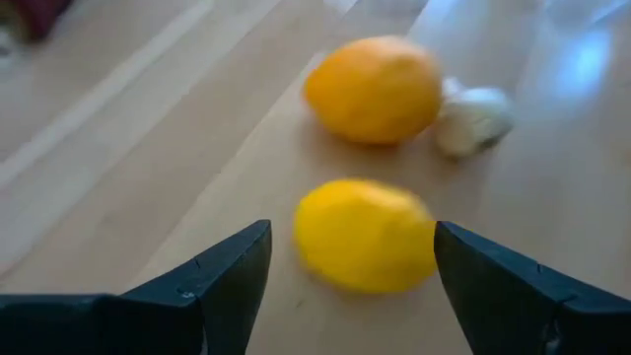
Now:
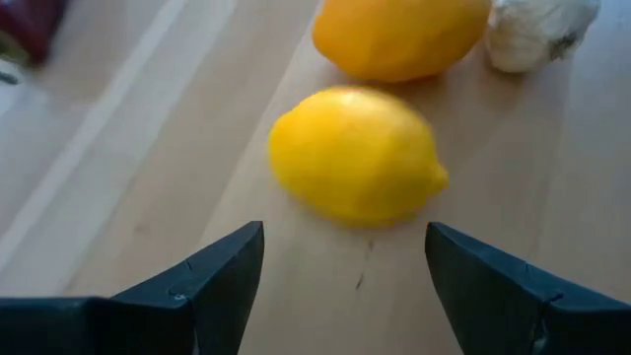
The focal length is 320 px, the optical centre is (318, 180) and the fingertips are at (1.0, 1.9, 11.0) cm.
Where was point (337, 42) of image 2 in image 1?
[327, 101]
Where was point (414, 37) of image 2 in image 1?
[383, 116]
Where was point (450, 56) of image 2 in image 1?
[406, 135]
